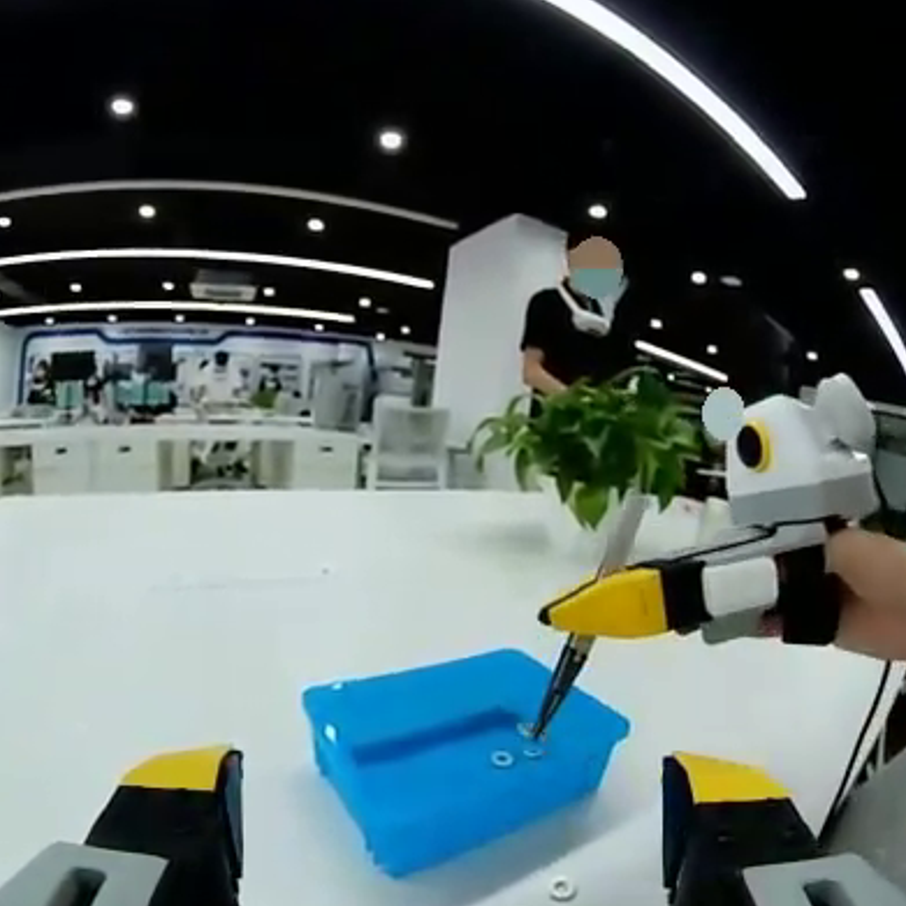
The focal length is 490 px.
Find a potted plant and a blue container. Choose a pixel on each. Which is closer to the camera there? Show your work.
Potted plant: pixel (624, 436), depth ~ 72.9 cm
Blue container: pixel (413, 744), depth ~ 30.4 cm
Comparison: 30.4 < 72.9
Answer: blue container
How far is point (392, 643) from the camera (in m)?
0.459
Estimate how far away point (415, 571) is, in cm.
67.3
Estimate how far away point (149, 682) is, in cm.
31.9
